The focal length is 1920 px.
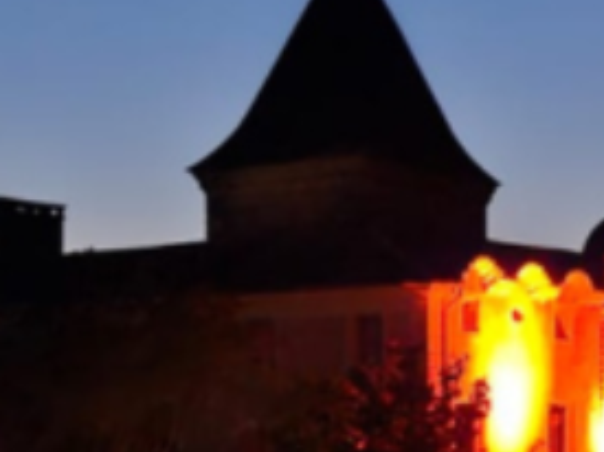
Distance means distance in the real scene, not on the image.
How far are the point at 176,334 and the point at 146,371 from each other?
724mm

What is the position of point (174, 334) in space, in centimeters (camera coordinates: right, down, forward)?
(-188, 161, 2854)

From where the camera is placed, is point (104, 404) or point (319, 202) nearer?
point (104, 404)

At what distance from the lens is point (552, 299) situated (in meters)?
33.6

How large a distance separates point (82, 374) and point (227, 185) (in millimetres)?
11721

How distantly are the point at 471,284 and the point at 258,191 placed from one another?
8.43 meters

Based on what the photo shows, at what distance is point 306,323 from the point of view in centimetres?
3241

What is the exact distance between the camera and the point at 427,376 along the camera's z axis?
30036 millimetres

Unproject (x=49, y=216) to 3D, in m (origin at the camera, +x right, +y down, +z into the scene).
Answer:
(-5.57, -0.21, 42.95)

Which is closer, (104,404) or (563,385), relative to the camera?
(104,404)

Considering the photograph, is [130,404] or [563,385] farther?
[563,385]

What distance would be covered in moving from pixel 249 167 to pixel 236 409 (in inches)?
393

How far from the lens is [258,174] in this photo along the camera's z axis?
38.8 meters

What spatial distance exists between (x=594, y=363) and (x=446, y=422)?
6457 millimetres

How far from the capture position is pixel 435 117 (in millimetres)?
40519

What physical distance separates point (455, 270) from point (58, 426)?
7259 millimetres

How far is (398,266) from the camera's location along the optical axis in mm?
31678

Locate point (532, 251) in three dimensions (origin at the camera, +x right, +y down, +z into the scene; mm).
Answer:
(4340, 473, 35976)

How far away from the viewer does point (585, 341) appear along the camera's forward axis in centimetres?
3477

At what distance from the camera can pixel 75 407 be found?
27990mm

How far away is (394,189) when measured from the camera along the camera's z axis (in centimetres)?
3785
